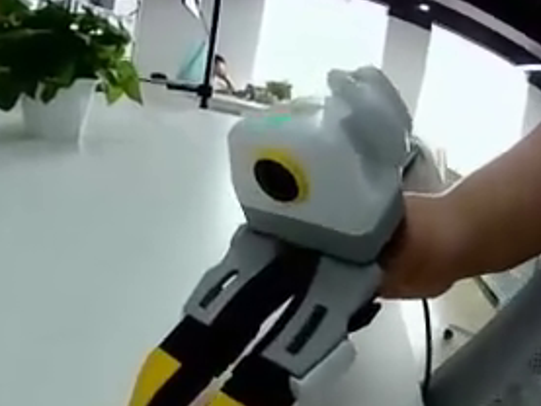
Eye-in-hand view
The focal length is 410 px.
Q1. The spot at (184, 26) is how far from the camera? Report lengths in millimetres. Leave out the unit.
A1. 5043

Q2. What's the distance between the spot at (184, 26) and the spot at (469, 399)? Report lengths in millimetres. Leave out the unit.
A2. 5501

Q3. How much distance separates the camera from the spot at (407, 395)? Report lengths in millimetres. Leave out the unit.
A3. 270

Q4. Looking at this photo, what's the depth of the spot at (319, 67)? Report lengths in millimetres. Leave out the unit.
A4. 5179

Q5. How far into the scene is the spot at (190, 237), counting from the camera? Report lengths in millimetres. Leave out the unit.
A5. 417

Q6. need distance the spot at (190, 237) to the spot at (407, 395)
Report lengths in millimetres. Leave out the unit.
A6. 258

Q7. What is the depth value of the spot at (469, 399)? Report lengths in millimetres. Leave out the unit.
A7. 259

